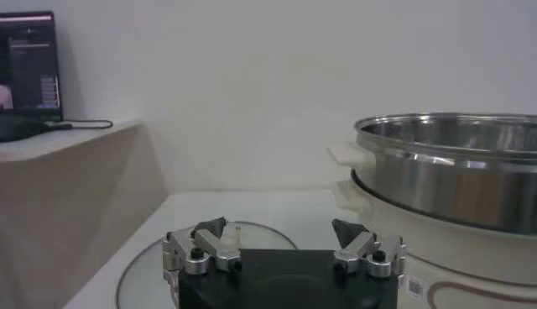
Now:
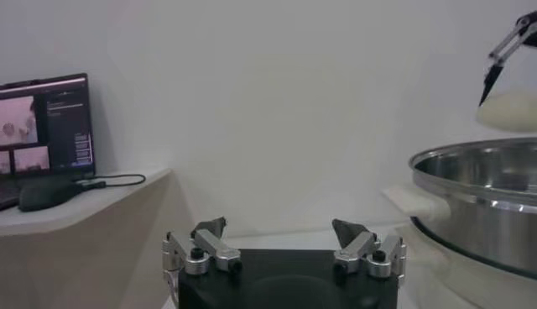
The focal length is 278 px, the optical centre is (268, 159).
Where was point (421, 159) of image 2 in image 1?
[368, 124]
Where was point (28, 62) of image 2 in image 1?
out of view
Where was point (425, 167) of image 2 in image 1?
[371, 130]
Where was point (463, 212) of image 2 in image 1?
[389, 164]
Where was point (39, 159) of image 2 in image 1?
[2, 98]
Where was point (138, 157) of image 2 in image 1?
[107, 106]
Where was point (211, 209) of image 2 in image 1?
[178, 163]
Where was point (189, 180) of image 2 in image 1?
[158, 132]
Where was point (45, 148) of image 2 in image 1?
[8, 87]
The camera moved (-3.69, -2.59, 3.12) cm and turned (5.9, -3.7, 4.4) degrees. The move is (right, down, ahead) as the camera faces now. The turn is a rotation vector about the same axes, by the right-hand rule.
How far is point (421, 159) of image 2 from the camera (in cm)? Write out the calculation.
Match in image 1: (368, 124)
Lens distortion: small
Without the rotation = (368, 124) rotated by (-5.9, 3.7, -4.4) degrees = (386, 144)
Parallax in x = 386 - 421 = -35 px
Pixels from centre = 386 - 268 = 118 px
Depth = (focal length * move right - pixels from centre * move ahead) / parallax = (278 * (-3.69) - 118 * 3.12) / (-35) = (-1025.82 - 368.16) / (-35) = -1393.98 / (-35) = 39.8 cm
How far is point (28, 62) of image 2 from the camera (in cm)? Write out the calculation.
Match in image 1: out of view, so can't triangulate
Depth ~ 68.3 cm
